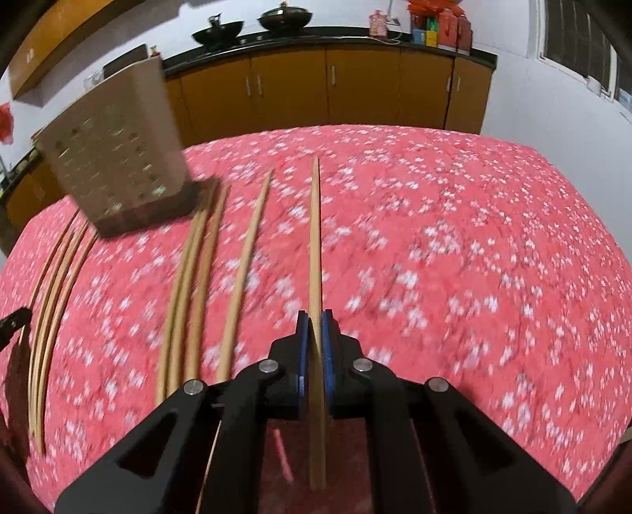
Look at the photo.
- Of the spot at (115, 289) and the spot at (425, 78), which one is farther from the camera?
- The spot at (425, 78).
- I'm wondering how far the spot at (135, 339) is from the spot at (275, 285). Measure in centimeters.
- 10.5cm.
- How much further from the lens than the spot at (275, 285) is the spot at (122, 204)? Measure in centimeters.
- 2.3cm.
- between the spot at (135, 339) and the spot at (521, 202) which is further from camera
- The spot at (521, 202).
